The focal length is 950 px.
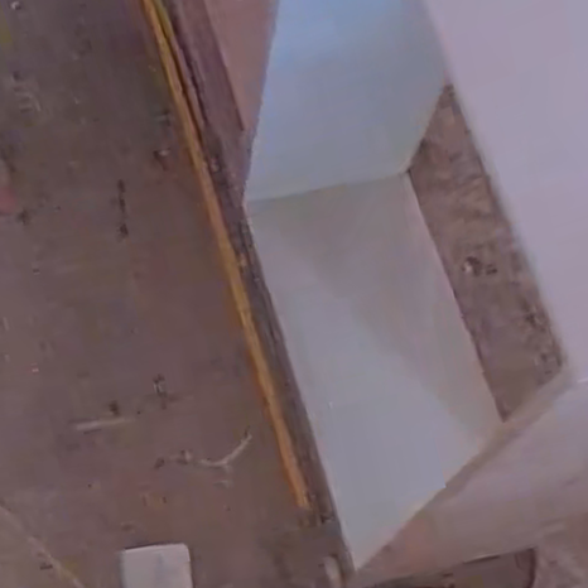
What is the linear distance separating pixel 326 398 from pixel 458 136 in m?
0.497

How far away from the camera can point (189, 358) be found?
1.574m

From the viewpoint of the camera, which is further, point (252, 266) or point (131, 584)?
point (252, 266)

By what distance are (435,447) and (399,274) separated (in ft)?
1.031

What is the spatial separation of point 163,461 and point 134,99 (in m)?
0.612

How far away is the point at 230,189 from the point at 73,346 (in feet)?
1.213

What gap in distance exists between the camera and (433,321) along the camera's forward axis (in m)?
1.736

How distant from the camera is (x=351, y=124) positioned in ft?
5.192

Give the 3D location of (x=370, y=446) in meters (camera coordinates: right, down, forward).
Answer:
(0.139, 0.280, 1.755)

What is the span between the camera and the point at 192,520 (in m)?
1.471

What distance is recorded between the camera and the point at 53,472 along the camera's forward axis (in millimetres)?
1483

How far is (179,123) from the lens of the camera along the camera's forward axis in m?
1.648

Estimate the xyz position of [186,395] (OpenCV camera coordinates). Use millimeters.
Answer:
(-178, 167, 1556)

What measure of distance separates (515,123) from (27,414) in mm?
894

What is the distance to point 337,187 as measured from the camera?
172.5 cm

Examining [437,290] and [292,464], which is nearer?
[292,464]

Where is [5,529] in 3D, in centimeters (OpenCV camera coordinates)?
(-45.5, 36.9, 142.2)

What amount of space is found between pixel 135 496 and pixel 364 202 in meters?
0.650

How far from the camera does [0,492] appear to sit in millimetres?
1447

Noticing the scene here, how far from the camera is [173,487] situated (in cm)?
149.7

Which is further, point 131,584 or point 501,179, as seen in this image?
point 501,179
